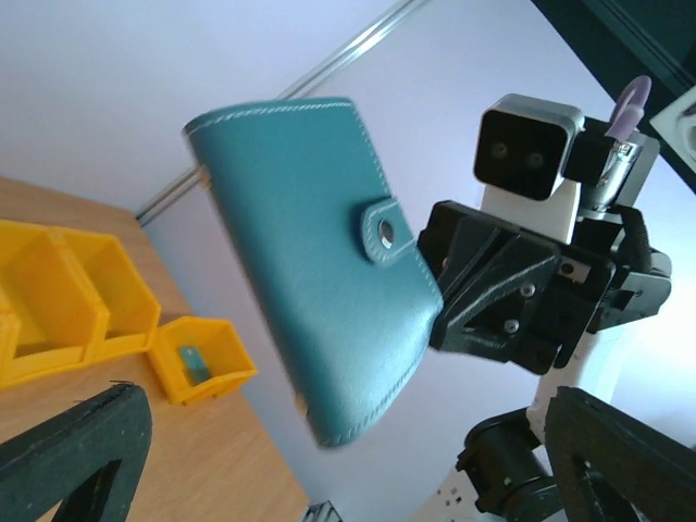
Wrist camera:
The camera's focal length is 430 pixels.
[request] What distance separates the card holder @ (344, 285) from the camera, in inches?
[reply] 5.3
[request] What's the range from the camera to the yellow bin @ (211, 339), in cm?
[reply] 79.9
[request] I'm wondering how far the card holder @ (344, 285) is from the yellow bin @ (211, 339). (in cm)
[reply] 72.4
